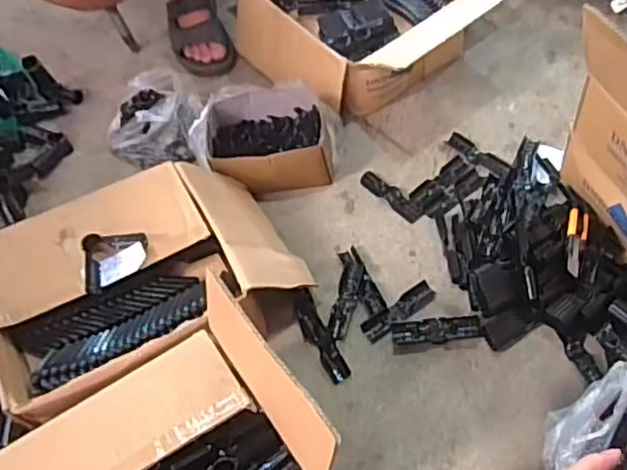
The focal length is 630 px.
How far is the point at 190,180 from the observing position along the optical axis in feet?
3.348

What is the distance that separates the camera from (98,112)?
133.6cm

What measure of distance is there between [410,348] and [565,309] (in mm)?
241

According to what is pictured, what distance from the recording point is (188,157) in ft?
3.985

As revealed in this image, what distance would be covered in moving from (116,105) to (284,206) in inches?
16.11

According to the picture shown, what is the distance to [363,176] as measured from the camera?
114.0 centimetres

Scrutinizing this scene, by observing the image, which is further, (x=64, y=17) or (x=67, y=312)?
(x=64, y=17)

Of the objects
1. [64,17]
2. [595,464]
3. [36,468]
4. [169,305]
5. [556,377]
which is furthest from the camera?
[64,17]

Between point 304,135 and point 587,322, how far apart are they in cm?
58.6

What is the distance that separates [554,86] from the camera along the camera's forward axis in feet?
3.918

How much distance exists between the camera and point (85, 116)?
4.366ft

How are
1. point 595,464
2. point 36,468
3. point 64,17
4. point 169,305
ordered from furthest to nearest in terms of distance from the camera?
point 64,17, point 169,305, point 36,468, point 595,464

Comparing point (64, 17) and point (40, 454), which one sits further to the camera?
point (64, 17)

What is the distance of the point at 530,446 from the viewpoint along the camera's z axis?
825 millimetres

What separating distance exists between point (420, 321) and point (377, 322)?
66 millimetres

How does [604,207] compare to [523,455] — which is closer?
[523,455]

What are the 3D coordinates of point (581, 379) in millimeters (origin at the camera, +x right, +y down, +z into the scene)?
(392, 211, 859)

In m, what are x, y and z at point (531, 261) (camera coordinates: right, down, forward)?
(0.333, 0.040, 0.924)

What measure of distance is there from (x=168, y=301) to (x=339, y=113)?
464 mm

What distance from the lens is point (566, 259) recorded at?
2.960 feet

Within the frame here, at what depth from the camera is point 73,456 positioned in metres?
0.785

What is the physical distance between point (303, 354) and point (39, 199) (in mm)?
581

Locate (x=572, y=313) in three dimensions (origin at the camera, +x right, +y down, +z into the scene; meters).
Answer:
(0.383, 0.116, 0.876)
